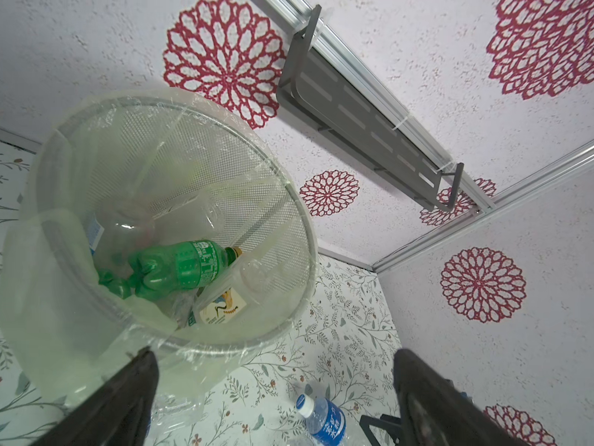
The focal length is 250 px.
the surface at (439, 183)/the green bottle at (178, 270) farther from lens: The surface at (439, 183)
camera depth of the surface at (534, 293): 0.68 m
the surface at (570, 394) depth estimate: 0.60 m
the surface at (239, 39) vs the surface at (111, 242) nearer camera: The surface at (111, 242)
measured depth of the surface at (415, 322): 0.86 m
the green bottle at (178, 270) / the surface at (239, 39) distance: 0.33 m
